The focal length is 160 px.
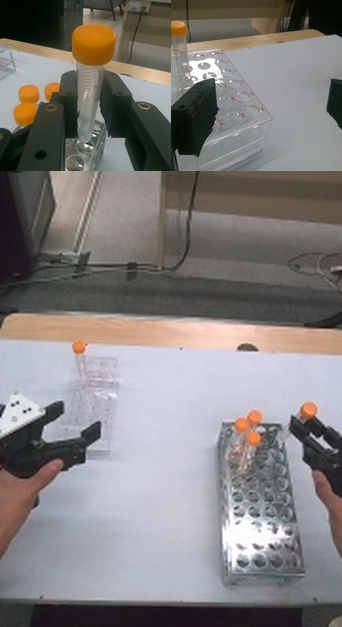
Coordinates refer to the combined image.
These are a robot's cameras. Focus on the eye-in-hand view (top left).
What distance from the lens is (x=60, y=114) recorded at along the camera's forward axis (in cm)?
6.4

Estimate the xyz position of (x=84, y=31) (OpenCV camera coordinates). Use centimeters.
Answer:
(-0.1, -2.3, 6.6)

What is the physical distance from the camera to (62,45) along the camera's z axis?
1695 millimetres

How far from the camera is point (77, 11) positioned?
180.1cm

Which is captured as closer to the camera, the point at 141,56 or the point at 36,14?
the point at 36,14

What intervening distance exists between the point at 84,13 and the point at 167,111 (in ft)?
12.677

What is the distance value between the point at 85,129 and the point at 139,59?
1937mm

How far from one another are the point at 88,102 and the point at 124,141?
0.649 ft

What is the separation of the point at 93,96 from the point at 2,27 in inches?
52.58

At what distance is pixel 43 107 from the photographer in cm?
6.8

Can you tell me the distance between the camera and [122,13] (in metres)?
3.727

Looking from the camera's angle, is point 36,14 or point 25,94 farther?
point 36,14

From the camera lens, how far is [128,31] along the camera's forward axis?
57.70 inches

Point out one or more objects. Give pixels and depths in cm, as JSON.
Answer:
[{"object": "orange-capped tube", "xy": [91, 71], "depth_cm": 7.2}]

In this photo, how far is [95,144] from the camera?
0.565 feet

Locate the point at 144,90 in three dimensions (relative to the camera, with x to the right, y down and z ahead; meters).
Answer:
(0.135, 0.012, 0.363)

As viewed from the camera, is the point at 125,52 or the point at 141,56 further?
the point at 141,56

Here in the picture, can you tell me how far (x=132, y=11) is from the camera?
1.356 metres
